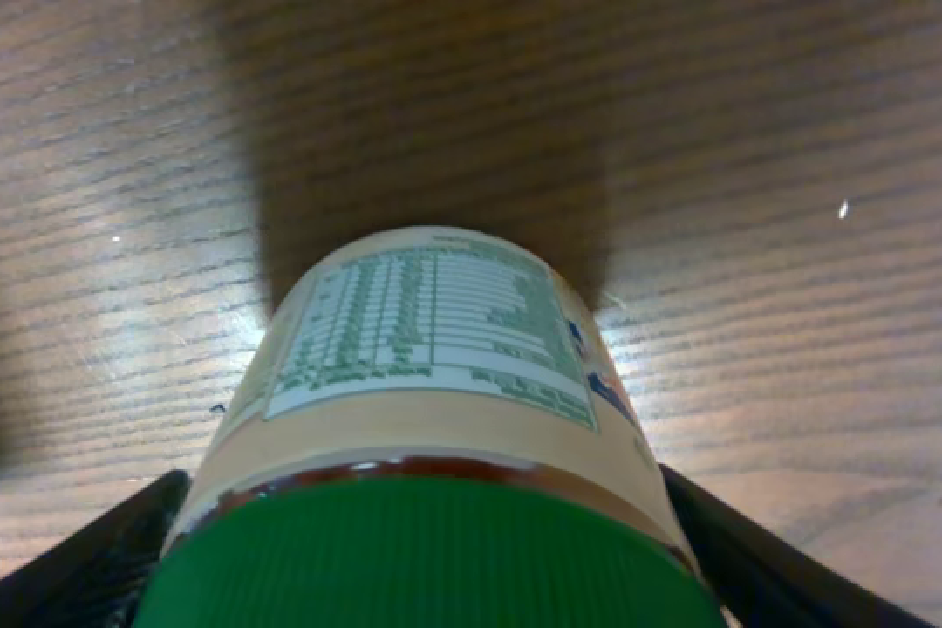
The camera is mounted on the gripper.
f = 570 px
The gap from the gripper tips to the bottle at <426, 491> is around 3.9 cm.
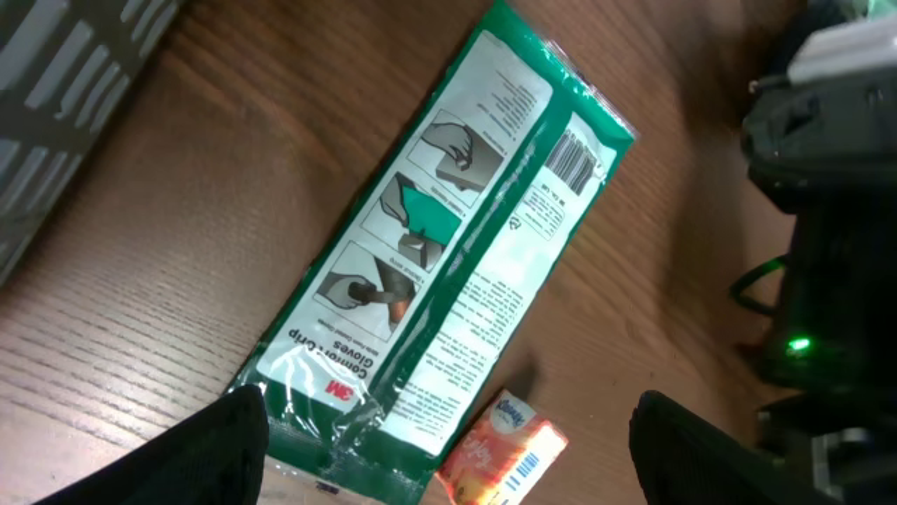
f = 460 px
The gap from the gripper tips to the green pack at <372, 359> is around 17.8 cm.
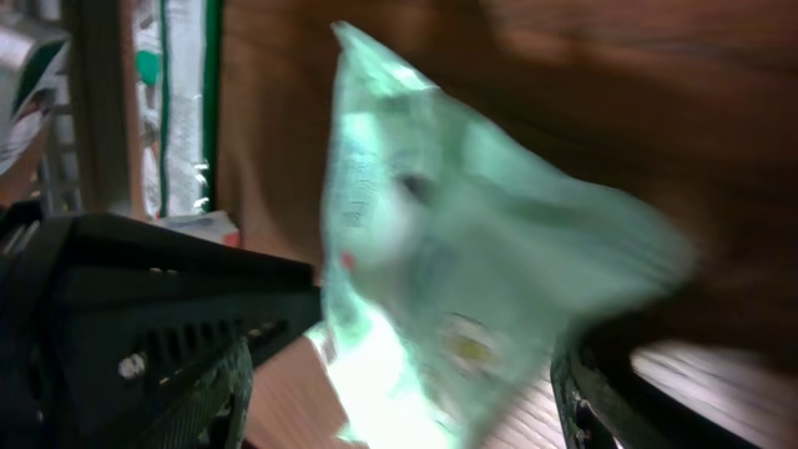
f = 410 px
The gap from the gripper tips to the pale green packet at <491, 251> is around 3.7 cm.
